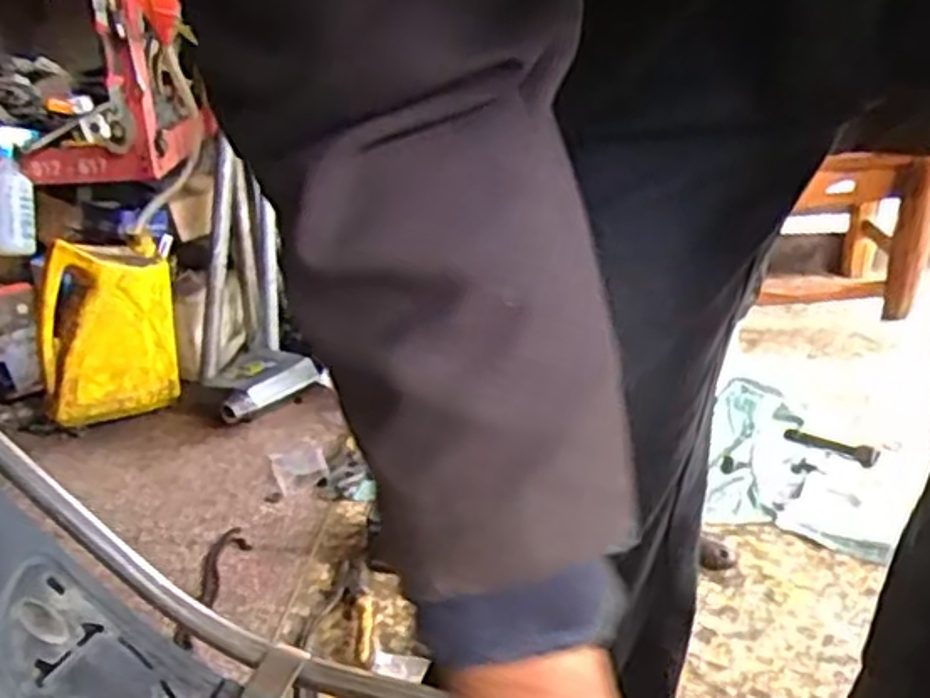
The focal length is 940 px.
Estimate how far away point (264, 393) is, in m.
1.582
